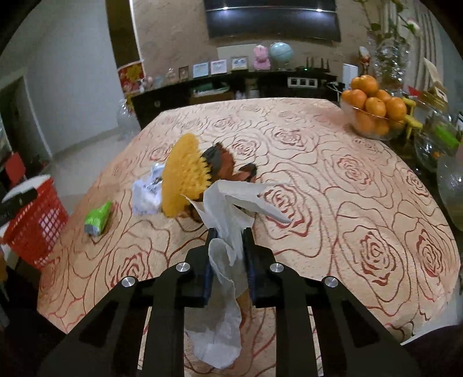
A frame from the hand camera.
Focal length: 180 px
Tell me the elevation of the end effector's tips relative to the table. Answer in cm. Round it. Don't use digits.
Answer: four centimetres
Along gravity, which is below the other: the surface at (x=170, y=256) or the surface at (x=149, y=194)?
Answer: the surface at (x=170, y=256)
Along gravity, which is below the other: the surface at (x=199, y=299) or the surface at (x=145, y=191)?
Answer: the surface at (x=145, y=191)
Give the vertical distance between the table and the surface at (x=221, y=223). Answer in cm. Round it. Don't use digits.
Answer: six centimetres
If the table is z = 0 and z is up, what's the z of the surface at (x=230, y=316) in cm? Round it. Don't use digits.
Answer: three centimetres
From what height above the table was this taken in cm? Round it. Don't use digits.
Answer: fifteen centimetres
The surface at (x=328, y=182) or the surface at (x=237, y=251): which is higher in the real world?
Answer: the surface at (x=237, y=251)
